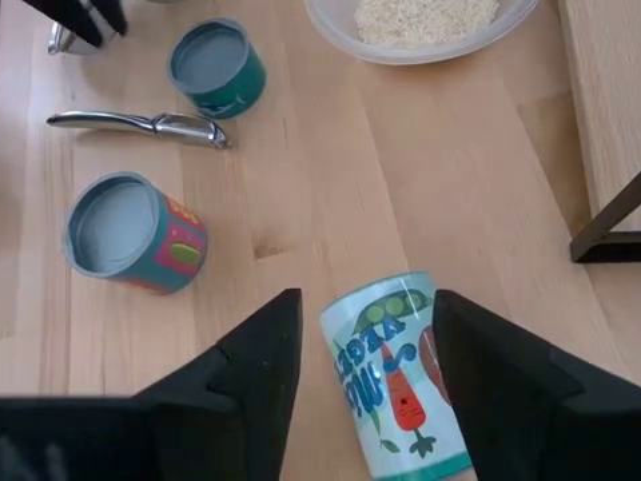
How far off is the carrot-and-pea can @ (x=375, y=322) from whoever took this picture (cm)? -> The camera is 19.3cm from the carrot-and-pea can @ (x=375, y=322).
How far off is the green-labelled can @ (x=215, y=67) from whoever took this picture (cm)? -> The camera is 30.7cm from the green-labelled can @ (x=215, y=67).
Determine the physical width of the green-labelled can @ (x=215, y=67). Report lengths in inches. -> Around 2.8in, I'd say.
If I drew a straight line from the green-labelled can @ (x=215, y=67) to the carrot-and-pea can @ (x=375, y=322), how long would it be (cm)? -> approx 22.1cm
